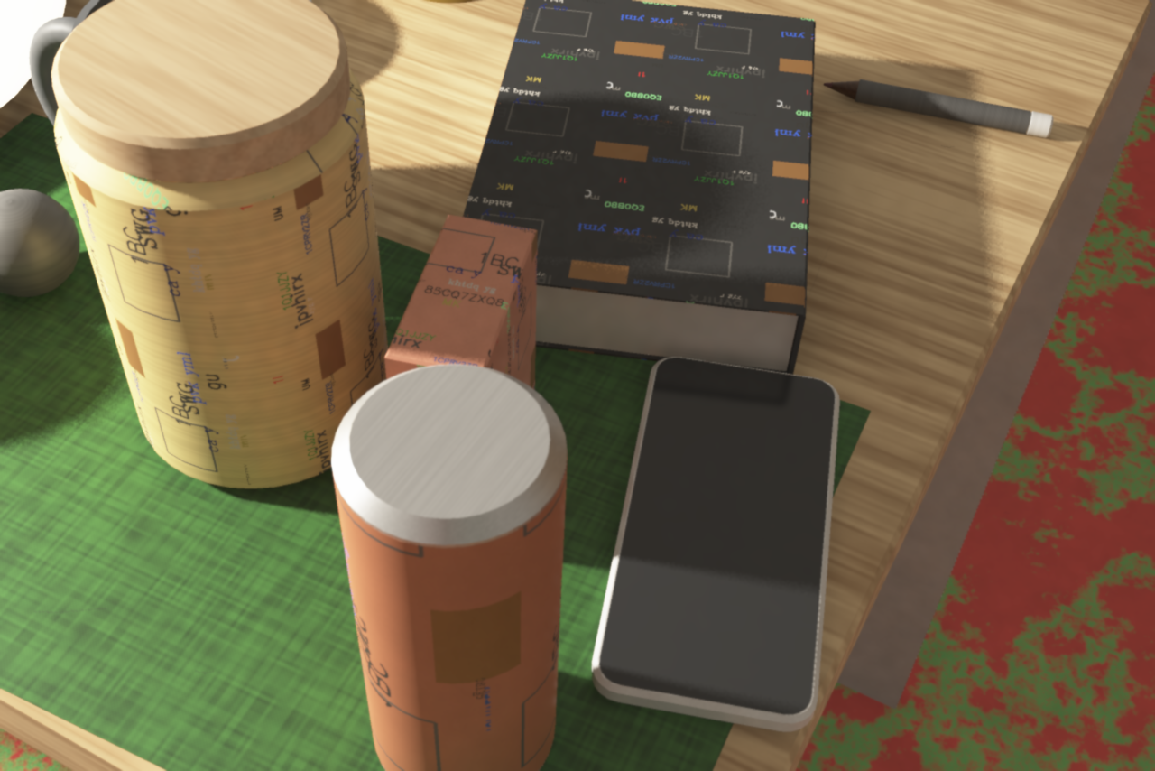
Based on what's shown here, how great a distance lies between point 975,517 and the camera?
5.415 feet

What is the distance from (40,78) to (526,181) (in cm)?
18.6

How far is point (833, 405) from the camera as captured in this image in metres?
0.492

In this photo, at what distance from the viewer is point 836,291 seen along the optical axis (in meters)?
0.544

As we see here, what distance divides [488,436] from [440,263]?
0.402 ft

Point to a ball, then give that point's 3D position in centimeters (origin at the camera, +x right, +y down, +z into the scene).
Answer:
(35, 243), at (-19.5, -5.1, 50.0)

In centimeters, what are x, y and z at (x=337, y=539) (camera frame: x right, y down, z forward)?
(-7.8, 5.0, 45.6)

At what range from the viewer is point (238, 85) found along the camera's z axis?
378 mm

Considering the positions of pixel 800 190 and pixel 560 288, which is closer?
pixel 560 288

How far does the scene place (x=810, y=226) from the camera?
1.869 feet

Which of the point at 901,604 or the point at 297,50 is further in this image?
the point at 901,604

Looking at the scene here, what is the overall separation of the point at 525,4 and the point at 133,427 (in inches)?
10.18

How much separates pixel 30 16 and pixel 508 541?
1.432ft

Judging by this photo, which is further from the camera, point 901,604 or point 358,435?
point 901,604

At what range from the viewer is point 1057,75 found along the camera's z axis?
2.124 ft

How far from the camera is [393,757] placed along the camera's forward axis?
0.382m

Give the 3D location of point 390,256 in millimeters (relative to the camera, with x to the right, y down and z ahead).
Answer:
(-74, -51, 548)

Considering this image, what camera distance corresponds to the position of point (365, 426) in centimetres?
31.4

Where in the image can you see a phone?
(723, 547)
